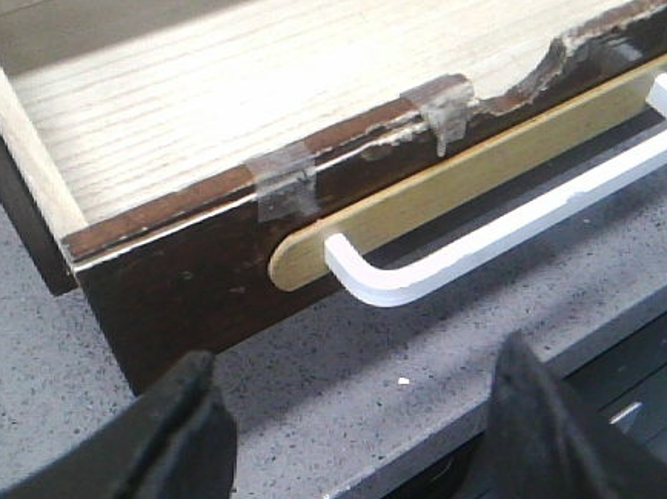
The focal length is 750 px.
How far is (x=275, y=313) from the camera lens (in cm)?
27.6

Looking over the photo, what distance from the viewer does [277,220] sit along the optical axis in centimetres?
24.0

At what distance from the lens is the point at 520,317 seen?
1.340 ft

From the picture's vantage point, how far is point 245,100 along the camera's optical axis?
355 mm

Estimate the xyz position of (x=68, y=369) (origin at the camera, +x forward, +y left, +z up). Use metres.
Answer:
(0.402, 0.138, -0.062)

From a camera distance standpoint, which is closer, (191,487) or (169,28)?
(191,487)

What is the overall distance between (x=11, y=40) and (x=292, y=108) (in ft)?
0.510

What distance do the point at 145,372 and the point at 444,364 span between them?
183 millimetres

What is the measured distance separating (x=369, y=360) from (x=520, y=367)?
29.2cm

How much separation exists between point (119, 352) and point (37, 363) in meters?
0.185

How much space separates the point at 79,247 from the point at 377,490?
0.228 m

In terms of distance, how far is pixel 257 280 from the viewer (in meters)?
0.255

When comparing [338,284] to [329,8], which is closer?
[338,284]

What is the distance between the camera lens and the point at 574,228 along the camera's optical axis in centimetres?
44.4

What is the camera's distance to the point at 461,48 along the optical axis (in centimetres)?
37.3

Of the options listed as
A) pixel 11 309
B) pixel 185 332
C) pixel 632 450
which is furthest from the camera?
pixel 11 309

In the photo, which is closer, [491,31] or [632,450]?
[632,450]

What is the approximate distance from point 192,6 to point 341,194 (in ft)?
0.674

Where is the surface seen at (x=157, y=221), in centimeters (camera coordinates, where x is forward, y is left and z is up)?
(21.5, 5.0, 0.8)

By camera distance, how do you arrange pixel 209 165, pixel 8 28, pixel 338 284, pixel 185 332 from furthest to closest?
pixel 8 28 > pixel 209 165 > pixel 338 284 > pixel 185 332

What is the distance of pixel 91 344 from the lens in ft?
1.351

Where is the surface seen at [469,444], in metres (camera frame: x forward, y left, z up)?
(0.411, -0.074, -0.106)

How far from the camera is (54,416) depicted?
38.5 centimetres
